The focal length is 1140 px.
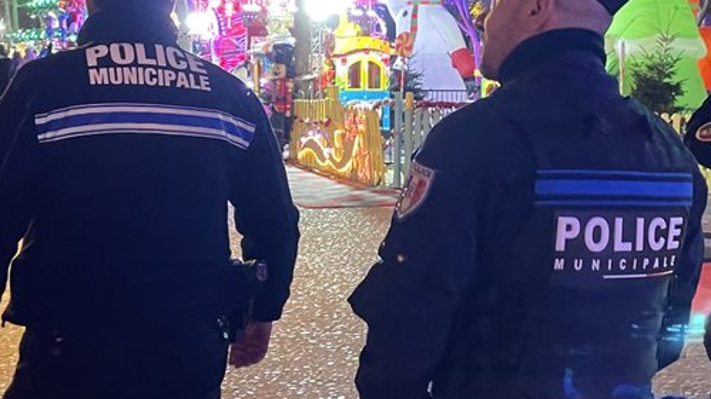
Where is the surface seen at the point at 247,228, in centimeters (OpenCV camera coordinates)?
(-26, 7, 292)

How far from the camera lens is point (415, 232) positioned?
205cm

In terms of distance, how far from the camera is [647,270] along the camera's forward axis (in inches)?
84.3

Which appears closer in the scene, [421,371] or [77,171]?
[421,371]

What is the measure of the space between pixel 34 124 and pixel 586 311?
131 cm

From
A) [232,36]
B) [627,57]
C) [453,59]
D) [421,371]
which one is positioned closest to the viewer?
[421,371]

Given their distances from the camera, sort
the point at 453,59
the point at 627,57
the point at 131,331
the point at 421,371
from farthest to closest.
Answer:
the point at 453,59 > the point at 627,57 > the point at 131,331 > the point at 421,371

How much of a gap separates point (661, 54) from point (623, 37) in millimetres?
564

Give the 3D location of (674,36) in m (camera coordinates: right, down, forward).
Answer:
(3.78, -1.94, 13.14)

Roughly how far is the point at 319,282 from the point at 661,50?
5967mm

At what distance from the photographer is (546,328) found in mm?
2053

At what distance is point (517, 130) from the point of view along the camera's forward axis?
2064 mm

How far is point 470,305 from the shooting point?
6.95ft

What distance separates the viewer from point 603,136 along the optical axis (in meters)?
2.09

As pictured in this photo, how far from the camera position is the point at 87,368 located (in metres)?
2.57

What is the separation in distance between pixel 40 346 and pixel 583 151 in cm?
128

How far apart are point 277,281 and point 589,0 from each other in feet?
3.82

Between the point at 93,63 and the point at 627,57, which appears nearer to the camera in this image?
the point at 93,63

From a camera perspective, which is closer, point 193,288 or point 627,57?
point 193,288

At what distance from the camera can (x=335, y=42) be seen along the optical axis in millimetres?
26461

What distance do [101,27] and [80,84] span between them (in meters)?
0.23

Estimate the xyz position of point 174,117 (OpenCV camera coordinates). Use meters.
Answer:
(-0.40, -0.19, 2.67)

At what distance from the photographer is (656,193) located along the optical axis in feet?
6.98
